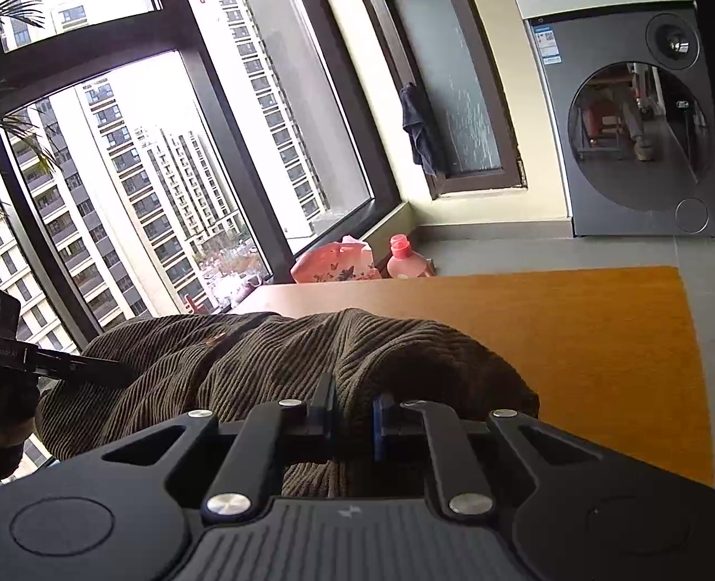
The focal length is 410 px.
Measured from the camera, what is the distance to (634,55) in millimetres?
965

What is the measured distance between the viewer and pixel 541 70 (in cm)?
119.8

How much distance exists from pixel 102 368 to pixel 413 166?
1782mm

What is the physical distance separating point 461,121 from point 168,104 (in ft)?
3.806

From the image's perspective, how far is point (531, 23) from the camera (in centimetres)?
111.7

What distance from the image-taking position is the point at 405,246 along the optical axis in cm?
124.4

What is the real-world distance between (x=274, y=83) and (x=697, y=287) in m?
1.743

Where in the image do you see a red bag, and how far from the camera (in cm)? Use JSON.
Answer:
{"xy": [334, 265], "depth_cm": 124.3}

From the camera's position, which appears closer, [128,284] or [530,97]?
[128,284]

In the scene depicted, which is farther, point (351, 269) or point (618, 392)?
point (351, 269)

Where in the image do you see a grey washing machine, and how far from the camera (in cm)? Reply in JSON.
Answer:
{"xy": [632, 135], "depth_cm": 112.9}

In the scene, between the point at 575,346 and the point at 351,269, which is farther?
the point at 351,269

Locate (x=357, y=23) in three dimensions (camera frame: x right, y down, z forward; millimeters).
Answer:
(5, -1179, 1546)

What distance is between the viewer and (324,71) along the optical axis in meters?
1.681

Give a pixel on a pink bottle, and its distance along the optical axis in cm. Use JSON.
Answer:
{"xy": [403, 259], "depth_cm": 125.9}

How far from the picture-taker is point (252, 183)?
1327 millimetres

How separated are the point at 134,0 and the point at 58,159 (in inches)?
23.63

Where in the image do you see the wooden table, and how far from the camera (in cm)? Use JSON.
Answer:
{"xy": [593, 350], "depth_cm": 29.6}

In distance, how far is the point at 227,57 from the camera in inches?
50.65

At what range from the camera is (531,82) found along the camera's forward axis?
1.307 metres

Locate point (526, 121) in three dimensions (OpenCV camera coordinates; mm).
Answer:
(660, -658, 1415)
